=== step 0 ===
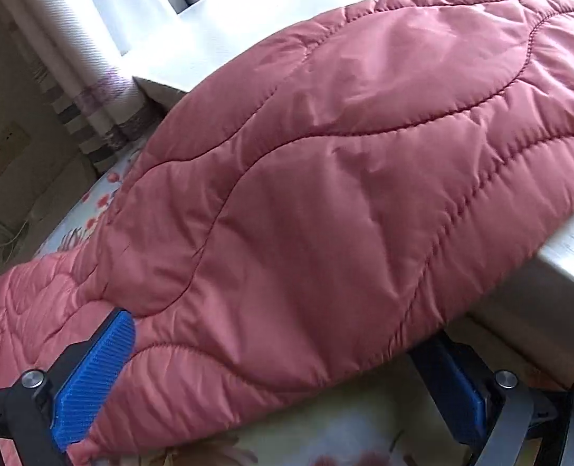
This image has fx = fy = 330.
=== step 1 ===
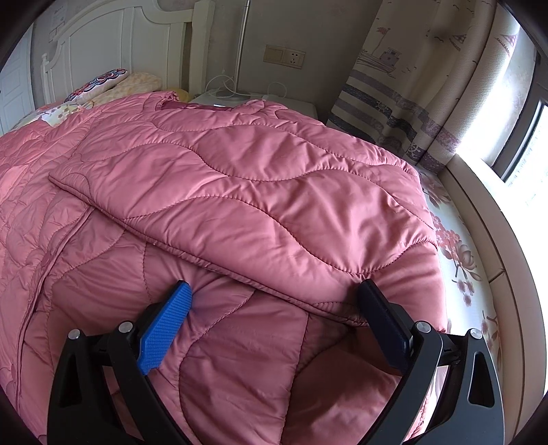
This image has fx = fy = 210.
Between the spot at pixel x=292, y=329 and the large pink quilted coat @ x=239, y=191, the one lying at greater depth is the large pink quilted coat @ x=239, y=191.
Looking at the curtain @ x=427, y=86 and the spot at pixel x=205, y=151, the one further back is the curtain @ x=427, y=86.
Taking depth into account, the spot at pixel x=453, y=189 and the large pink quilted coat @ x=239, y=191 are 14.8 in apart.
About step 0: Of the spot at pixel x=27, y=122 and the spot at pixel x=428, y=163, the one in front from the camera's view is the spot at pixel x=428, y=163.
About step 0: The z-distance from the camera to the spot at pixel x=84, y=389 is 2.7 in.
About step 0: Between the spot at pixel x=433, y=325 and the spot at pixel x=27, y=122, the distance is 44.1 in.
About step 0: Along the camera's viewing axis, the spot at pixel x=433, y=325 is 2.5 in out.
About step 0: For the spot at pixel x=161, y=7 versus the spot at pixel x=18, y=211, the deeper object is the spot at pixel x=18, y=211.
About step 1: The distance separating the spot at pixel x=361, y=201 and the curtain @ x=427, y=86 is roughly 18.7 in.
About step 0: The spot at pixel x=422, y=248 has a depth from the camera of 2.5 in.
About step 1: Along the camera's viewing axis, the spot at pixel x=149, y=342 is 2.4 in out.
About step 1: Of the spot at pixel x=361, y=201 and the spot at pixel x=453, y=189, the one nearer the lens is the spot at pixel x=361, y=201.
